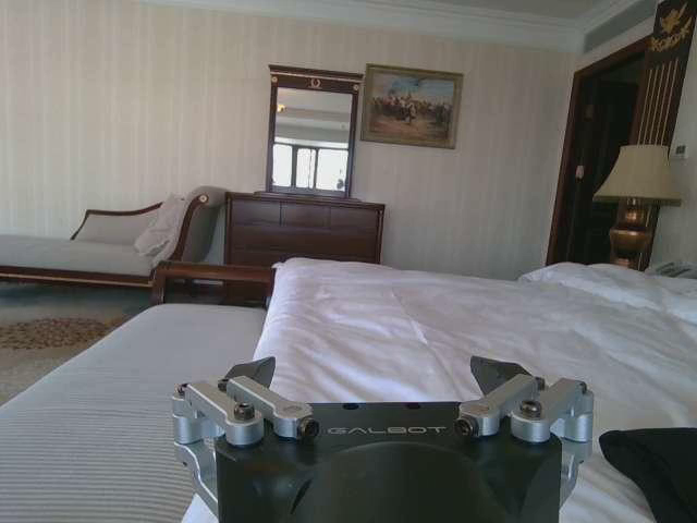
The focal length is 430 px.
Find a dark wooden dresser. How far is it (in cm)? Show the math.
Position in the image: (272, 228)
Endpoints: (226, 228), (381, 233)
Span in the image = sqrt((381 - 226)^2 + (233 - 228)^2) = 155 px
Real span: about 112.3 cm
Depth = focal length * real span / span in the image = 430 * 112.3 / 155 = 311.5 cm
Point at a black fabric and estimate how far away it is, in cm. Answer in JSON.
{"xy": [657, 458], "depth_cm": 41.0}
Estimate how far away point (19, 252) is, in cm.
280.9
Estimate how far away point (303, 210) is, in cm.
311.2
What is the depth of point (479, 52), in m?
3.50
